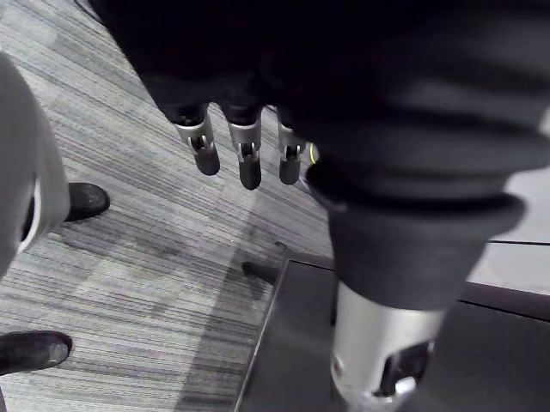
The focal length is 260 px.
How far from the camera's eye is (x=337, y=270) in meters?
0.10

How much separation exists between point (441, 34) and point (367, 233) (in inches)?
1.86

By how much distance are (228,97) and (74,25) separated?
0.65m

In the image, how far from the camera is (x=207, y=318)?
1.888 feet

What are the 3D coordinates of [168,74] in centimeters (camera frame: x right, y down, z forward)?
(-3.6, -4.4, 8.3)

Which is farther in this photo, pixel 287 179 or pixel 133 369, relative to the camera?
pixel 133 369

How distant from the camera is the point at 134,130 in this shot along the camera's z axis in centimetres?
52.6

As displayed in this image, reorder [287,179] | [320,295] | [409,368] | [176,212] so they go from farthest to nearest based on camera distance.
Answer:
[176,212]
[320,295]
[287,179]
[409,368]

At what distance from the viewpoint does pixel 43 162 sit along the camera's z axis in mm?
208

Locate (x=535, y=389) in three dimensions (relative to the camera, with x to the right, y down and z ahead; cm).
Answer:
(16.3, 11.3, 16.8)

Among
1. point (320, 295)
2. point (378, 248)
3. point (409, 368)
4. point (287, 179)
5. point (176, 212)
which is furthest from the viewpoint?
point (176, 212)

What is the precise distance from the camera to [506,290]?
20.3cm

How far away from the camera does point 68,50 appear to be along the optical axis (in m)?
0.49

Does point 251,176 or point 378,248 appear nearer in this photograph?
point 378,248

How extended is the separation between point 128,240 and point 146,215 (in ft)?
0.19

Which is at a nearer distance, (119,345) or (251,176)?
(251,176)

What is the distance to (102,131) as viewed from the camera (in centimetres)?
50.3

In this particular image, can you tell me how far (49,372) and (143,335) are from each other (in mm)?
153

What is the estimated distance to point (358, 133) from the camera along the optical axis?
6.5 centimetres

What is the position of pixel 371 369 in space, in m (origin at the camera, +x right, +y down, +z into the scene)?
(0.036, 0.064, 0.109)

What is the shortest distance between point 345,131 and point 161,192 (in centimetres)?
54.7

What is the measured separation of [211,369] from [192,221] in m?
0.33

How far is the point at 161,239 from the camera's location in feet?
1.77
